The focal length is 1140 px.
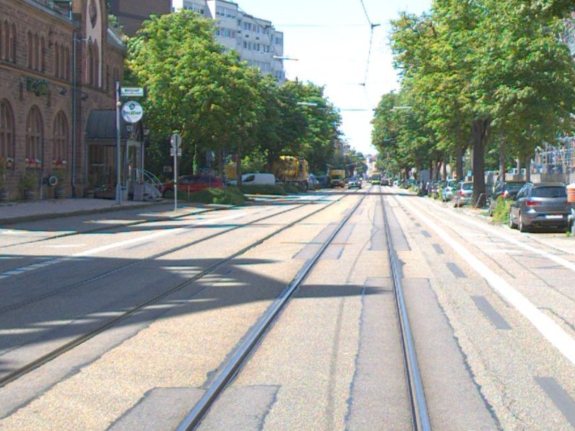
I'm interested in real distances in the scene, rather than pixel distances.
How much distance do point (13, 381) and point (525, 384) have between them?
3.76m

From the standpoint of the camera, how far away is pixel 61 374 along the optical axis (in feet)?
29.7

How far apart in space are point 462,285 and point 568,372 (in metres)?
7.07

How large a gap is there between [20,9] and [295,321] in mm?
38540

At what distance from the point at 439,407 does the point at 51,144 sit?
47.1m

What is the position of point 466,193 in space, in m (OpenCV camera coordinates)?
(10.05, -1.15, 63.54)

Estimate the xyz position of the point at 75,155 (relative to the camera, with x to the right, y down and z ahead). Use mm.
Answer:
(-10173, -2808, 56555)

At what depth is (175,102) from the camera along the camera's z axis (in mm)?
69561

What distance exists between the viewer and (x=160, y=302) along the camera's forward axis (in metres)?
14.0

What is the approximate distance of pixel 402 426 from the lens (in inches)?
277

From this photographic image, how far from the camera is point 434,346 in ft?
33.9

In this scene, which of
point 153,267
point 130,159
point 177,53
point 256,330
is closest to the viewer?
point 256,330

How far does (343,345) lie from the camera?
10.4 meters

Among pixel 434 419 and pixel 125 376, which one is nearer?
pixel 434 419

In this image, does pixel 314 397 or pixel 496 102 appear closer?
pixel 314 397

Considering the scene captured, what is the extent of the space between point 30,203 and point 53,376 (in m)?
35.6

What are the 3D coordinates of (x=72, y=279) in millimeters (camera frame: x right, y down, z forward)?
(-3110, 883, 17142)

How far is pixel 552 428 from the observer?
699 centimetres

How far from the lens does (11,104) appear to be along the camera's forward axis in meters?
47.4

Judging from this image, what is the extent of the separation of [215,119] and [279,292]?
57767mm

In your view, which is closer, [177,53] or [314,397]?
[314,397]

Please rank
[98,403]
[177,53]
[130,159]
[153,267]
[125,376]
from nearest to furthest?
1. [98,403]
2. [125,376]
3. [153,267]
4. [130,159]
5. [177,53]

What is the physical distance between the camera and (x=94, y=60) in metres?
59.8
